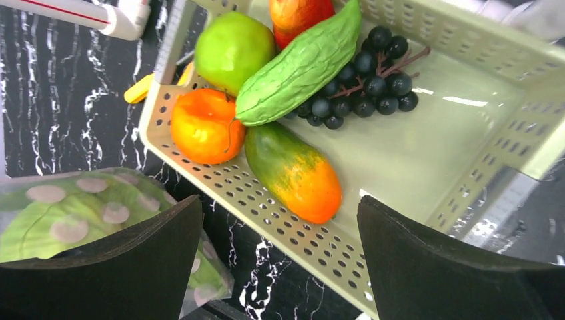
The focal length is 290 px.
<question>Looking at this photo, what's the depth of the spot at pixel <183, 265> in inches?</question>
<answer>5 in from the camera.</answer>
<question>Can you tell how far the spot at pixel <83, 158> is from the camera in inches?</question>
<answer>Its depth is about 19 in.</answer>
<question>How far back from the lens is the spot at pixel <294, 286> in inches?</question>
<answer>It's about 14 in away.</answer>
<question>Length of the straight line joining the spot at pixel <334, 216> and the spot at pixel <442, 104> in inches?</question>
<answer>Best guess: 6 in.</answer>
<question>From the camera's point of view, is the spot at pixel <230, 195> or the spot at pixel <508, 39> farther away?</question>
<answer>That would be the spot at pixel <230, 195>.</answer>
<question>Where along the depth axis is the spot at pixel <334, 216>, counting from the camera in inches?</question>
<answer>Estimated at 12 in.</answer>
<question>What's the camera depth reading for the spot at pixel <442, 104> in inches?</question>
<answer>The spot at pixel <442, 104> sits about 10 in away.</answer>
